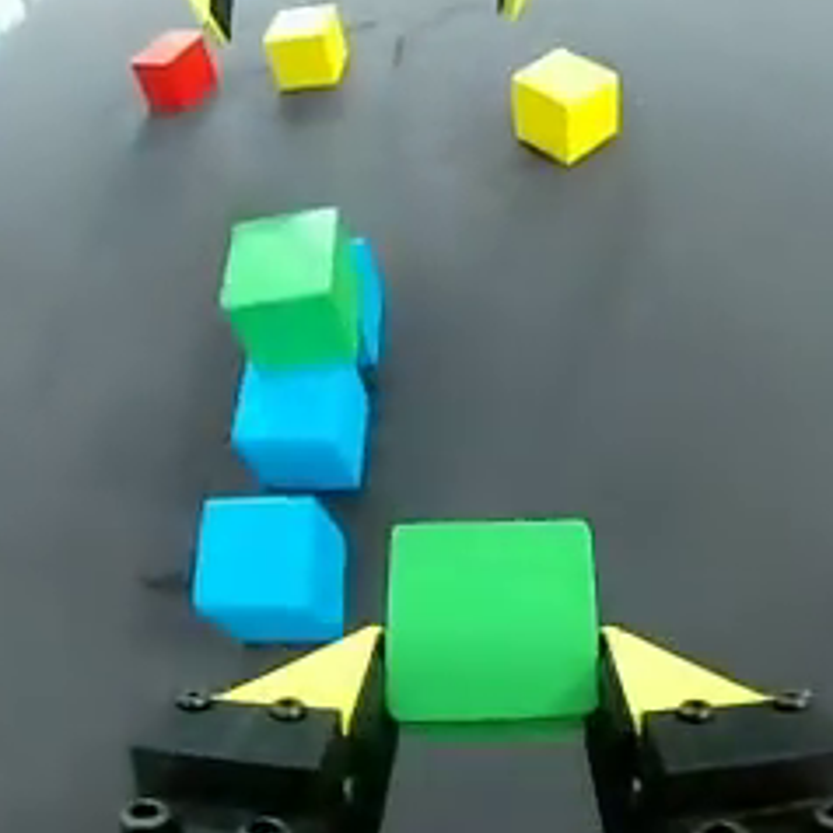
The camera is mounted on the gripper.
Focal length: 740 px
If the image were rotated 90 degrees counterclockwise, would the blue cube at (271, 551) be above or below the green cube at (491, 603)?
below

Swinging the camera to the right, is the blue cube at (271, 551) lost from view earlier or later than the middle of the current shot?
earlier

A caption banner slides in from one edge of the photo. From which edge, bottom or top, must it come to cover the blue cube at (271, 551) before the yellow cube at (561, 96)?
bottom

If they were exactly equal in size, which would fill more of the frame: the yellow cube at (561, 96) or the blue cube at (271, 551)?
the blue cube

Is `depth(the blue cube at (271, 551)) - depth(the yellow cube at (561, 96))` negative or positive?
negative

